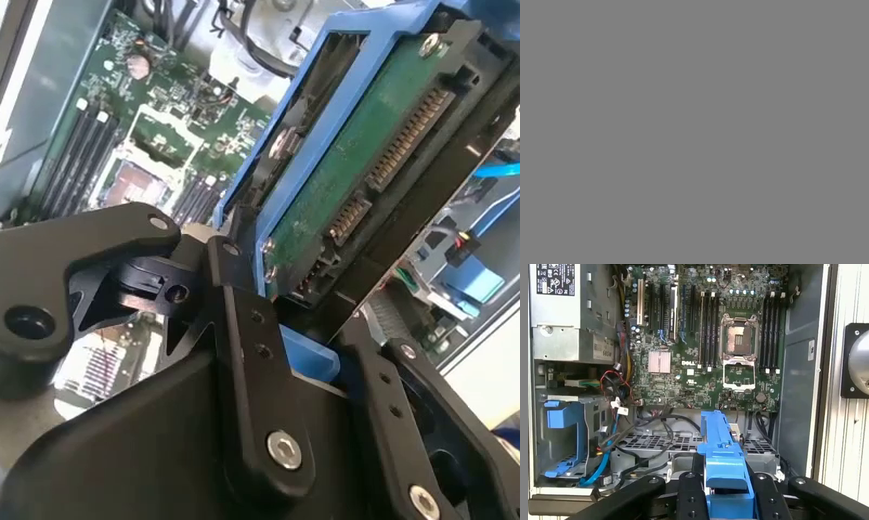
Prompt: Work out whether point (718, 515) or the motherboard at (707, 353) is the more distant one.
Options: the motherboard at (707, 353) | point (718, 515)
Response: the motherboard at (707, 353)

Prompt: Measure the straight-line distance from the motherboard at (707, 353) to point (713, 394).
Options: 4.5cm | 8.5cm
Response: 8.5cm

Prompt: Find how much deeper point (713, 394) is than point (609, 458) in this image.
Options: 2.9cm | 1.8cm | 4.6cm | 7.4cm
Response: 7.4cm

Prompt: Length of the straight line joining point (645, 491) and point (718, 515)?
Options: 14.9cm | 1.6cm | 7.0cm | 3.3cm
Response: 3.3cm

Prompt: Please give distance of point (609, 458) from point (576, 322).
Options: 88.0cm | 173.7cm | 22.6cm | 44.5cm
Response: 22.6cm

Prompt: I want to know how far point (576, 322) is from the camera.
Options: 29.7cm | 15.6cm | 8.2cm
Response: 29.7cm

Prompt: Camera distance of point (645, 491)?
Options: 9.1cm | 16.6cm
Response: 9.1cm

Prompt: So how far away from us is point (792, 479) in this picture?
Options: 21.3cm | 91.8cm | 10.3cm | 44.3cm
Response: 10.3cm

